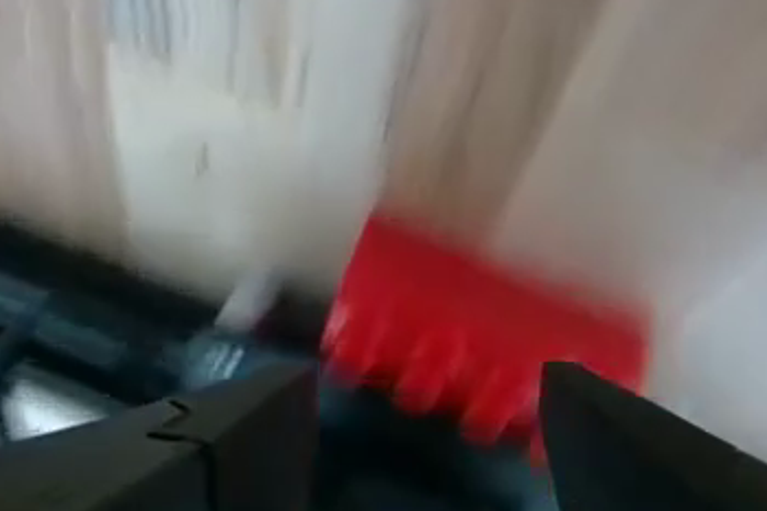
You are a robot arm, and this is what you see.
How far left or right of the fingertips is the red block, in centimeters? 1.2 cm right, roughly.
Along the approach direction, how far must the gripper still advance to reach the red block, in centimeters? About 2.9 cm along the axis.
